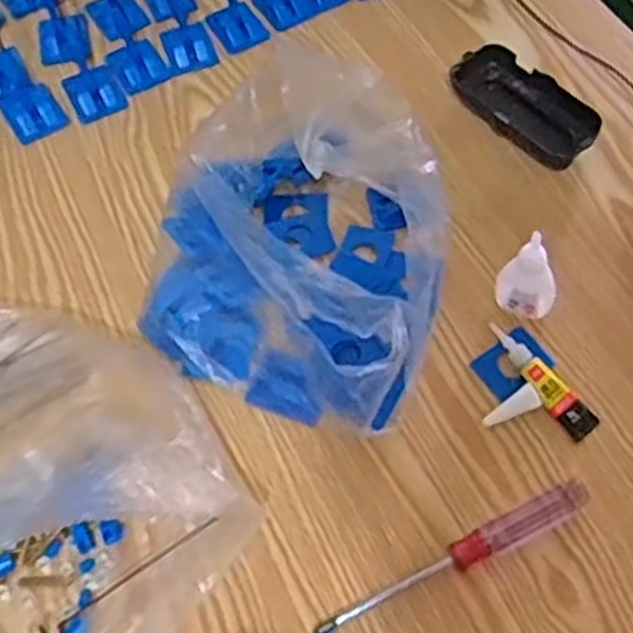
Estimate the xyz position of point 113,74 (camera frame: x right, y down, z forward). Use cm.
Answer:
(-14.4, -17.4, 65.2)

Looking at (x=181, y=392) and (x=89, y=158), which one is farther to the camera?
(x=89, y=158)

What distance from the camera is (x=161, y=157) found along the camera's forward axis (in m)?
0.629

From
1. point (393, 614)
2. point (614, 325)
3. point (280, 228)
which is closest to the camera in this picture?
point (393, 614)

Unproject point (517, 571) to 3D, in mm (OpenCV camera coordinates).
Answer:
(106, 132, 487)

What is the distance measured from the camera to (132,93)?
25.88 inches

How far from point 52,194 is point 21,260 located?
0.164 feet

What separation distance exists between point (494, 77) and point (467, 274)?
156 mm

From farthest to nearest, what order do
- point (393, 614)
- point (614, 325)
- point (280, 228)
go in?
1. point (280, 228)
2. point (614, 325)
3. point (393, 614)

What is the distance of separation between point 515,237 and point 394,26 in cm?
21.2

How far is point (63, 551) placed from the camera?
50.8 cm

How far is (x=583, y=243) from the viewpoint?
1.863 ft

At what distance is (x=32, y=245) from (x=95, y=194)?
0.050 m

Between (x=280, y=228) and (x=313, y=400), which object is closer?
(x=313, y=400)

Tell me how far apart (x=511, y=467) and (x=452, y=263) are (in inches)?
5.27

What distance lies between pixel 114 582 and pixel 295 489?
0.323ft

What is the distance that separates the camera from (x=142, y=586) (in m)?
0.495

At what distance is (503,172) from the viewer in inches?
23.67

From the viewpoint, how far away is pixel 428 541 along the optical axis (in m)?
0.496

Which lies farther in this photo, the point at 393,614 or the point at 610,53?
the point at 610,53

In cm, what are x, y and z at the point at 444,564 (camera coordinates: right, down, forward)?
(6.8, 12.8, 49.0)

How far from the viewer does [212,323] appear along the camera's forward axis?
539 mm

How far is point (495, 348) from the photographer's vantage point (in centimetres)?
53.9
